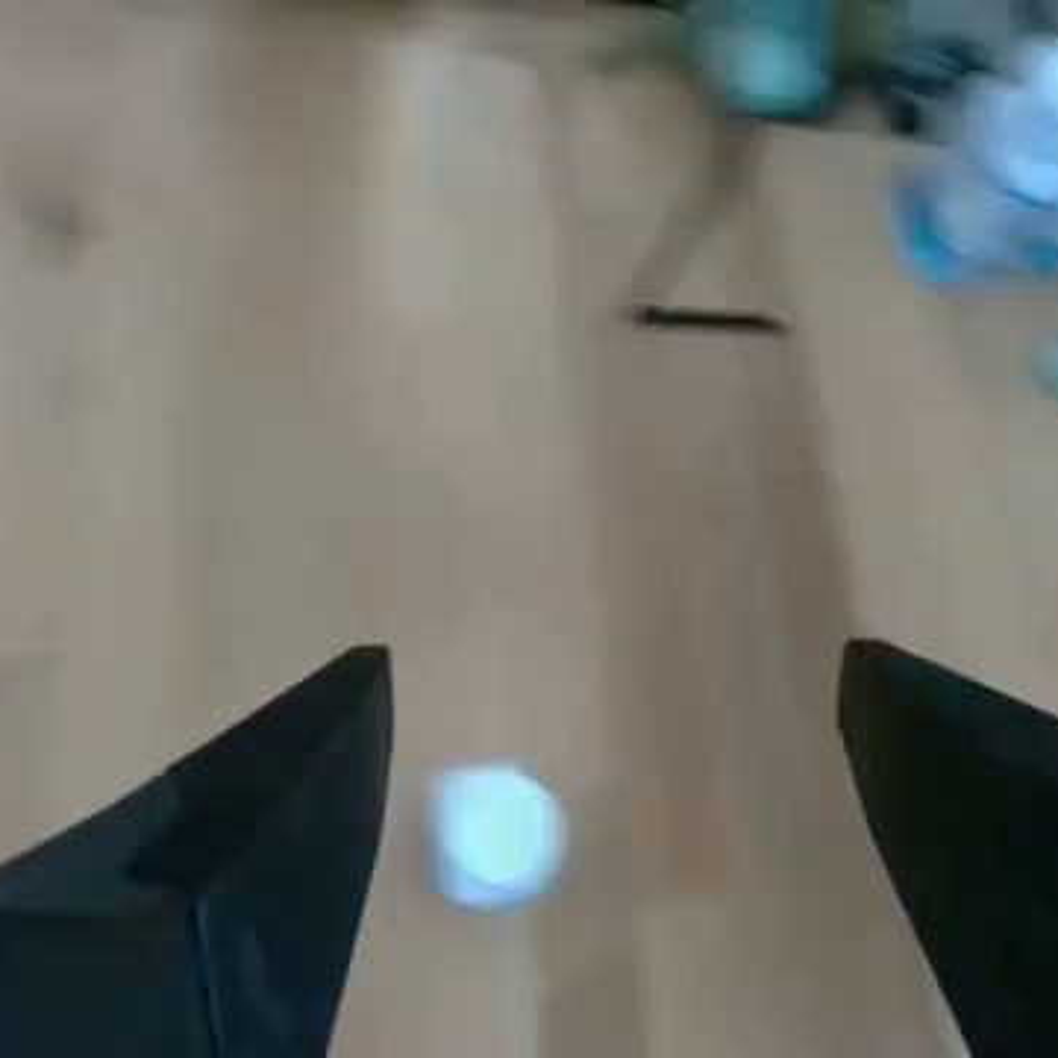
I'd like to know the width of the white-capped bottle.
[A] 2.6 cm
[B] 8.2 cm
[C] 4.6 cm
[C]
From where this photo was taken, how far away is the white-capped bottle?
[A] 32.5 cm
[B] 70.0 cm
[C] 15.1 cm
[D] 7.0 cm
[A]
